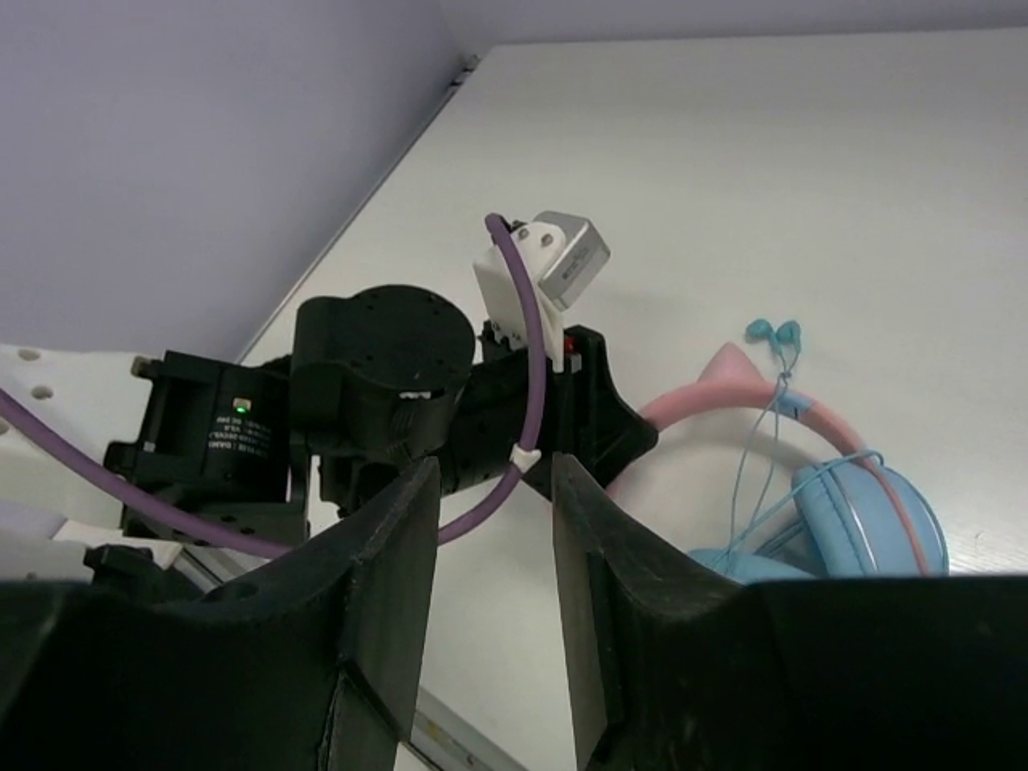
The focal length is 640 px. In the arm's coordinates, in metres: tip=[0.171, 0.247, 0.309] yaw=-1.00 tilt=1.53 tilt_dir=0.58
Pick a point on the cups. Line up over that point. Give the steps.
Cups: at (868, 522)
Where the gripper would land: (705, 707)
Gap right in the image ≈ 0.104 m
Gap up in the image ≈ 0.064 m
Image right, in the arm's axes = (cos(yaw), sin(yaw)) = (cos(-1.00), sin(-1.00)) = (0.540, -0.841)
Image up, in the arm's axes = (-sin(yaw), cos(yaw)) = (0.841, 0.540)
Move = gap right * image right + gap up * image up = 0.104 * (0.540, -0.841) + 0.064 * (0.841, 0.540) = (0.110, -0.053) m
Target = tip + move = (0.171, 0.247) + (0.110, -0.053) = (0.281, 0.194) m
Distance to move = sqrt(0.110^2 + (-0.053)^2) = 0.122 m
Lined up to begin with (within 0.02 m)? 0.122 >= 0.02, so no
